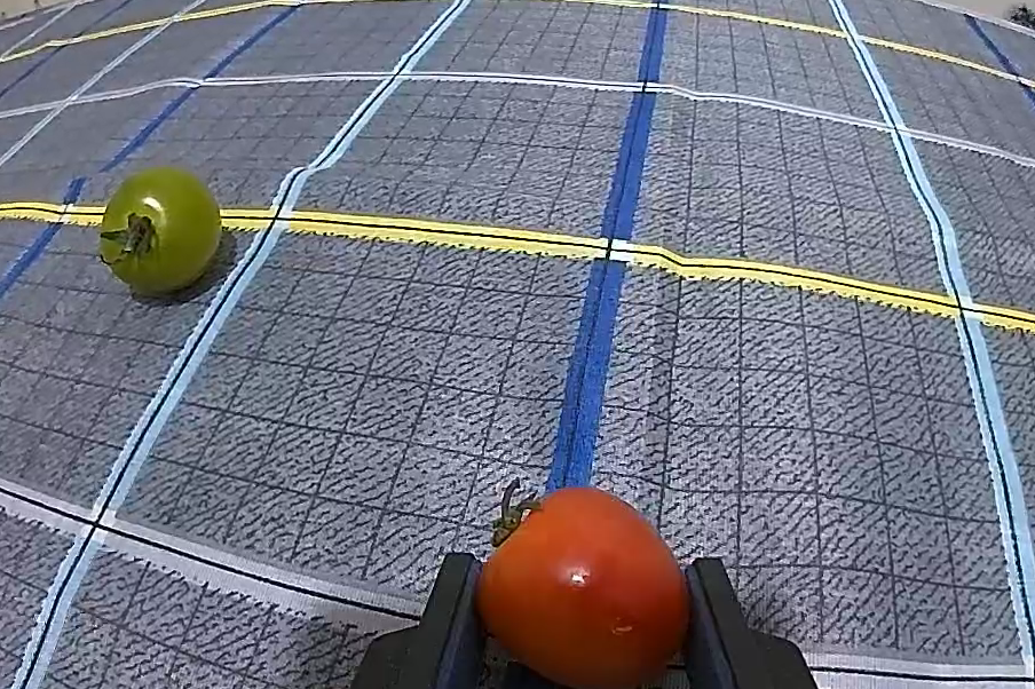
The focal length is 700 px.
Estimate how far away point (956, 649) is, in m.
0.118
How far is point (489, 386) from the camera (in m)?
0.160
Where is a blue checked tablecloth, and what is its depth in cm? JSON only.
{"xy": [815, 364], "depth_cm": 16.5}
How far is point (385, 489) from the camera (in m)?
0.142
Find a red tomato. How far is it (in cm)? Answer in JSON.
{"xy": [581, 588], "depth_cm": 9.9}
